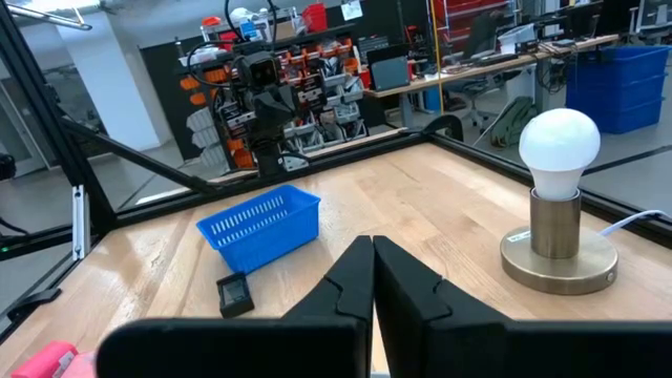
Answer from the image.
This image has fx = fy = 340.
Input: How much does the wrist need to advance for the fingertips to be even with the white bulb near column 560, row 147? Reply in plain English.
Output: The forward distance from the fingertips along the approach axis to the white bulb near column 560, row 147 is 17.0 centimeters.
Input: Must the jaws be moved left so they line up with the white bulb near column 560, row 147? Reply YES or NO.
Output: NO.
